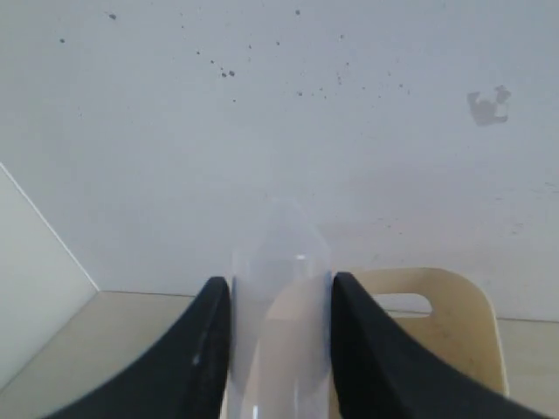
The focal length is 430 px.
**Question:** Tell me how far into the scene the spot at pixel 349,19 sits, measured from the camera. Answer in centimeters. Number only.
**Answer:** 33.0

**Question:** Tell me how far into the scene the spot at pixel 176,41 sits, measured from the camera. Answer in centimeters. Number only.
**Answer:** 40.1

**Question:** Tell me how far into the scene the spot at pixel 176,365 sits, measured from the camera. Answer in centimeters. Number only.
**Answer:** 7.4

